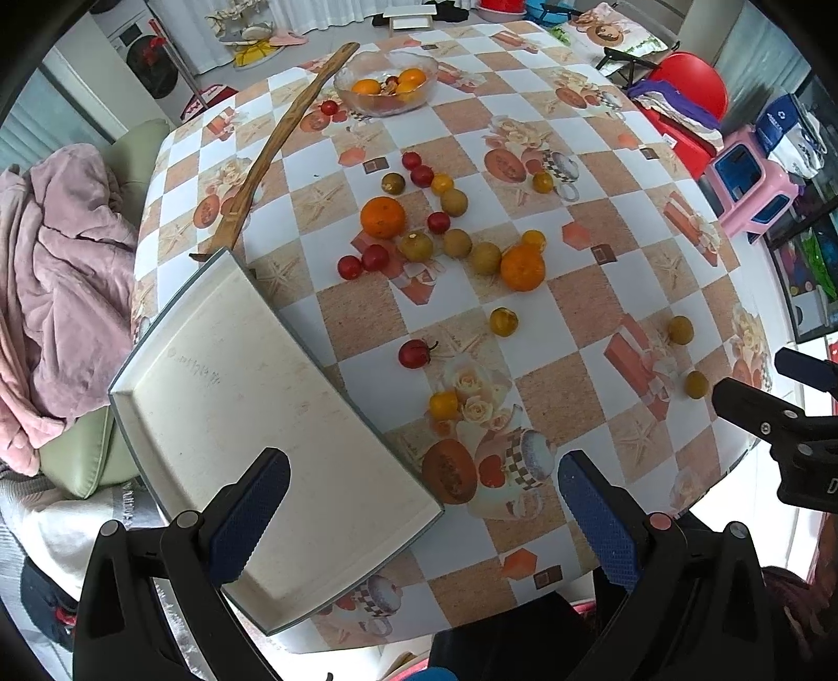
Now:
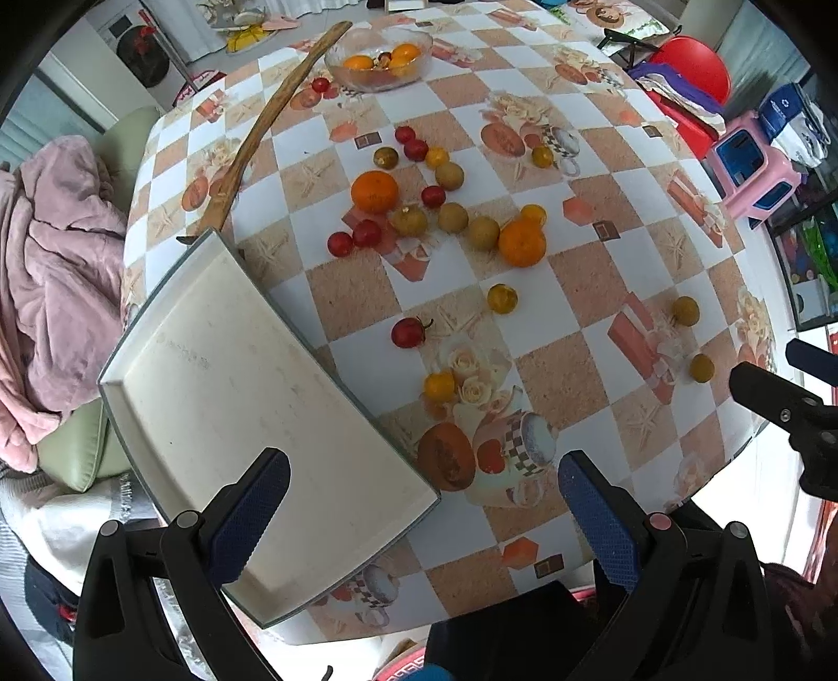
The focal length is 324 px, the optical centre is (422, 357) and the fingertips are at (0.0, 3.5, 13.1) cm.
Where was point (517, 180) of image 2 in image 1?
[518, 206]
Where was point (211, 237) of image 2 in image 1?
[225, 256]
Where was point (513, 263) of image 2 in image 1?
[513, 287]
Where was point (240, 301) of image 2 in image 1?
[251, 319]
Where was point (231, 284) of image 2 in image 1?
[242, 302]
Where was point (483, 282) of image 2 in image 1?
[485, 305]
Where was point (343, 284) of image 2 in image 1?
[352, 306]
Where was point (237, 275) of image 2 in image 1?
[249, 293]
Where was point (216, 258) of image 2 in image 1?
[228, 276]
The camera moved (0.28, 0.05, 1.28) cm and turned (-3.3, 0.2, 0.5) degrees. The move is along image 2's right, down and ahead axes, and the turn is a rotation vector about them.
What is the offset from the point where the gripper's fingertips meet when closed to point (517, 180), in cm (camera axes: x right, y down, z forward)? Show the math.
Match in image 1: (518, 206)
Lens distortion: too large to triangulate
Estimated depth ≈ 25.6 cm
Right of the camera ≈ 8.8 cm
Down from the camera ≈ -16.2 cm
From the fingertips = (right, down, depth) - fingertips = (8.8, -16.2, 25.6) - (0.0, 3.5, 13.1) = (8.8, -19.7, 12.5) cm
Between the fingers? no
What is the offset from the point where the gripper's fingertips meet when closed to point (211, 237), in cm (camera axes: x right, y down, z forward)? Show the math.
Match in image 1: (225, 256)
Lens distortion: too large to triangulate
Estimated depth ≈ 22.9 cm
Right of the camera ≈ -18.7 cm
Down from the camera ≈ -10.7 cm
From the fingertips = (right, down, depth) - fingertips = (-18.7, -10.7, 22.9) - (0.0, 3.5, 13.1) = (-18.7, -14.2, 9.8) cm
Between the fingers? no
